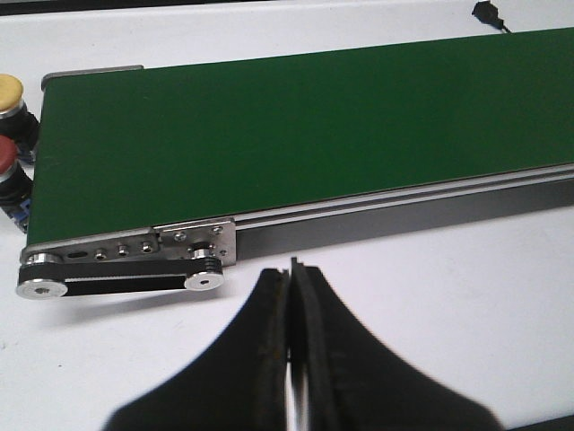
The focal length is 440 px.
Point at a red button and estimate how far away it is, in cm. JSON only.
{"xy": [9, 152], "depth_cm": 30.5}
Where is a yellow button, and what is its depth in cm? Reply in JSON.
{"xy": [11, 85], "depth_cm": 33.9}
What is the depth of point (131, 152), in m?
0.317
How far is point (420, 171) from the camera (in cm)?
32.1
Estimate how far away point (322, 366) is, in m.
0.073
